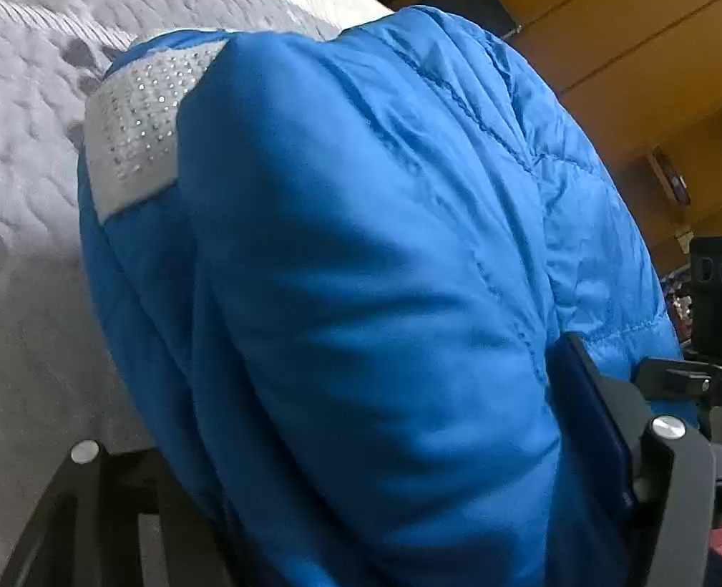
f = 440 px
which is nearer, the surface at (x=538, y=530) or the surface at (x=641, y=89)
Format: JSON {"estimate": "surface at (x=538, y=530)"}
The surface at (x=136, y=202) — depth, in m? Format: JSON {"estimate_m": 0.079}
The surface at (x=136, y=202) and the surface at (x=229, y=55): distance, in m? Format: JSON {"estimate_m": 0.035}
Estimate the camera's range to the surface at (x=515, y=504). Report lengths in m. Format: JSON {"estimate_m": 0.067}
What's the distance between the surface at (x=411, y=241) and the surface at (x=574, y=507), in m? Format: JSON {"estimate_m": 0.060}
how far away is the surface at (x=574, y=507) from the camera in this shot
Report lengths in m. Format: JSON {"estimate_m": 0.070}
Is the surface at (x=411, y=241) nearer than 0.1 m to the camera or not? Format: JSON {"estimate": true}
